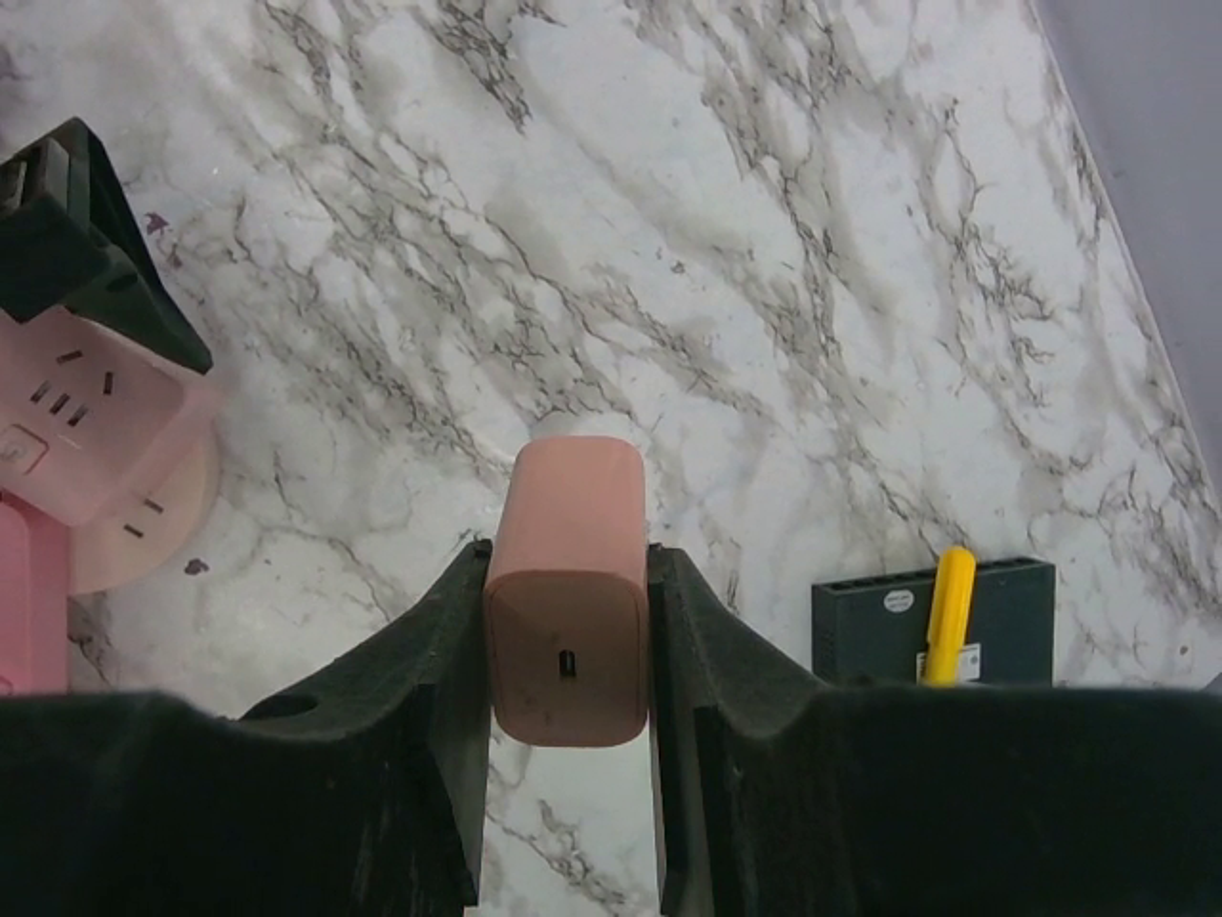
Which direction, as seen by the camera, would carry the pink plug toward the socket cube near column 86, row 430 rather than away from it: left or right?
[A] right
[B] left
[B]
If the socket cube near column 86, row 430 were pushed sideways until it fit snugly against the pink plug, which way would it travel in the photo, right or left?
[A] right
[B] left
[A]
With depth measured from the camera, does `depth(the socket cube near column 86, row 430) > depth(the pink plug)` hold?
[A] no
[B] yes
[B]
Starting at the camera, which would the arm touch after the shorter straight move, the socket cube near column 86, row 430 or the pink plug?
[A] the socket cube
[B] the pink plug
[B]
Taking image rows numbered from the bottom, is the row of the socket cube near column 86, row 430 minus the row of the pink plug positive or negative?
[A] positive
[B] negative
[A]
